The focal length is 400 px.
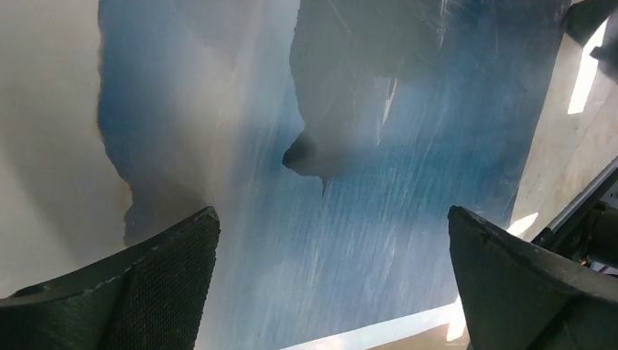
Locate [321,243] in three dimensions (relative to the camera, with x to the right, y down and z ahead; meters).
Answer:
(0.007, 0.033, 0.195)

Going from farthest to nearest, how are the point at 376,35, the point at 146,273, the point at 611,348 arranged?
1. the point at 376,35
2. the point at 146,273
3. the point at 611,348

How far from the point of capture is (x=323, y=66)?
16.7cm

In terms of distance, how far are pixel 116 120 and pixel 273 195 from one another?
0.068 meters

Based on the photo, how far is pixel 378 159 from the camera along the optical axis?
0.202 metres

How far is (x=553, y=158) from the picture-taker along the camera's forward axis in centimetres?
33.7

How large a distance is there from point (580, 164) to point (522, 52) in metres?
0.190

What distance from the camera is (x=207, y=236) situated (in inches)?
5.43

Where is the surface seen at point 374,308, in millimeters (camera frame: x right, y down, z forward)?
(39, 79, 234)

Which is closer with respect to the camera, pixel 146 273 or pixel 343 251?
pixel 146 273

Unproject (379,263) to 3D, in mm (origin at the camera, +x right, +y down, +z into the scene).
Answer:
(41, 51, 226)

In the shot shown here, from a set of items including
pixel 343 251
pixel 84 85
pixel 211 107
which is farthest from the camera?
pixel 343 251

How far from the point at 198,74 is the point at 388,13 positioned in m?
0.095

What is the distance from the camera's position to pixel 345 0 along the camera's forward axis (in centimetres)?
16.4

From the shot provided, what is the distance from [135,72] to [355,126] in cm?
9.8

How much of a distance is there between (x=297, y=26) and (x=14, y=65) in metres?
0.092

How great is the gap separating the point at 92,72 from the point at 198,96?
0.033 meters

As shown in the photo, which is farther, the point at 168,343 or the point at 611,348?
the point at 168,343

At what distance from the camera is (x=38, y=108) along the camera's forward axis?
115 millimetres

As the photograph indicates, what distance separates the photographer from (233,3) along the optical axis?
0.452ft

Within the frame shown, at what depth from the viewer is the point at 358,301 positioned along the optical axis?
0.735 ft

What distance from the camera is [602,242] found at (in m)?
0.395

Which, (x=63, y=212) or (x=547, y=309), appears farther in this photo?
(x=63, y=212)
